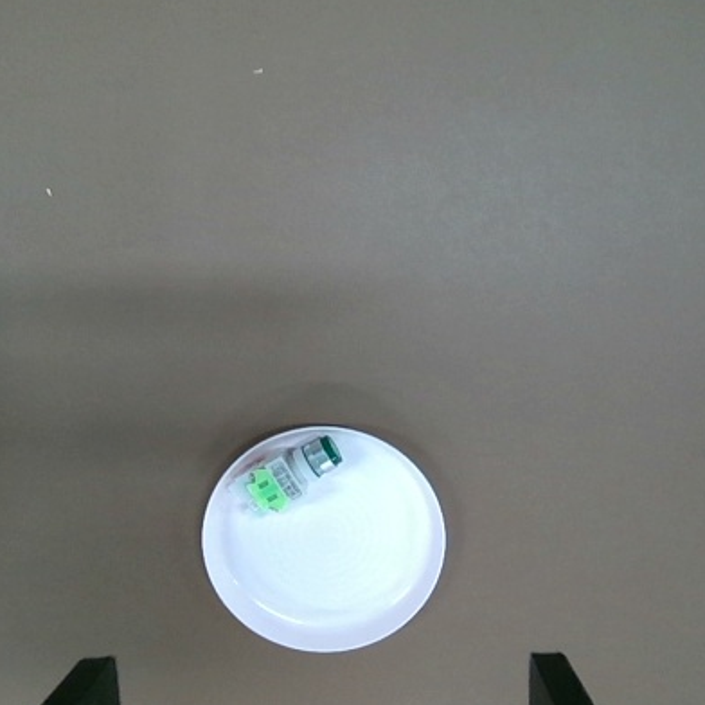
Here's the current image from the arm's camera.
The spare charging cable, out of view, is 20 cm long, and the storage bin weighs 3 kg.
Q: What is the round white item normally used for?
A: Serving food
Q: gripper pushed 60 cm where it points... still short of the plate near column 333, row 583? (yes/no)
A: No.
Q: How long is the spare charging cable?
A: The spare charging cable is 20 cm long.
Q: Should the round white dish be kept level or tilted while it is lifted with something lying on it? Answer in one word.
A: Level
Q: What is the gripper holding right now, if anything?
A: Nothing
